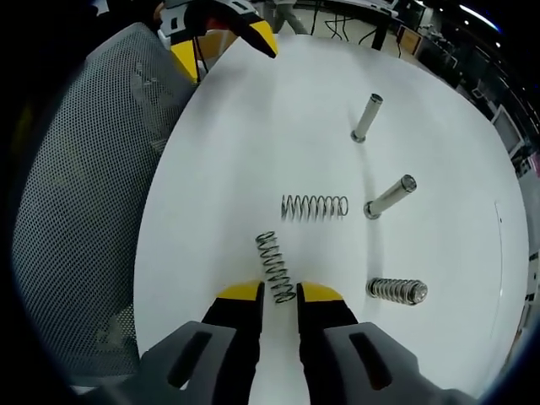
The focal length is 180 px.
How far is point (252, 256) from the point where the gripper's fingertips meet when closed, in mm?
33

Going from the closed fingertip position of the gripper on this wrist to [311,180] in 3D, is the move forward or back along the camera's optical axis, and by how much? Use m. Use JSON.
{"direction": "forward", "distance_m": 0.028}

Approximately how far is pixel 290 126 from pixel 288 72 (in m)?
0.13

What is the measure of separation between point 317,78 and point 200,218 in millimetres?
246

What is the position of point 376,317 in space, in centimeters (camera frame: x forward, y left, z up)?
(11.1, -8.4, -9.4)

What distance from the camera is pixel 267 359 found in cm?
10.3

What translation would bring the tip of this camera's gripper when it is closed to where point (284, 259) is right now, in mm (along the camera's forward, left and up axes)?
(6, -2, 21)

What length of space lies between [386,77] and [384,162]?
0.24m

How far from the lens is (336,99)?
0.19 meters

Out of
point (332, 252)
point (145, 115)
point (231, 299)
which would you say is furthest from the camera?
point (145, 115)

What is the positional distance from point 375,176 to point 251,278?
0.15 m

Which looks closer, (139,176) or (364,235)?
(364,235)

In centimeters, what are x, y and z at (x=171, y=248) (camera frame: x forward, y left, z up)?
(13.4, 9.2, -3.7)

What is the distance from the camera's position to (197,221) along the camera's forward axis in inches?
5.59

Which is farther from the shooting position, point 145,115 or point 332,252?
point 145,115

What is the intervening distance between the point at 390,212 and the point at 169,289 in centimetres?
21.0

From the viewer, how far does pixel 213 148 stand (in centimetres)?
16.8

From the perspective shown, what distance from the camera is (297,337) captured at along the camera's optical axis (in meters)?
0.11

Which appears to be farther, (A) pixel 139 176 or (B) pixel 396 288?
(A) pixel 139 176

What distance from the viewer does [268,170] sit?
157 millimetres

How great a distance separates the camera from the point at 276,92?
0.649ft

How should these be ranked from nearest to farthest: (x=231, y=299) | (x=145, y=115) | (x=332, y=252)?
(x=231, y=299), (x=332, y=252), (x=145, y=115)

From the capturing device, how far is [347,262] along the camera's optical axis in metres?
0.13

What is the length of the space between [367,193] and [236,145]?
13.3 cm

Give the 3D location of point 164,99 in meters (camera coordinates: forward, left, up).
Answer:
(0.181, 0.157, 0.149)

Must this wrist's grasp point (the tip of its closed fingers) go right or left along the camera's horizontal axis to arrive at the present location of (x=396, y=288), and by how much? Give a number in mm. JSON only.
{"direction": "right", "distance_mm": 73}

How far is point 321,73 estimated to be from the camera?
21.8 cm
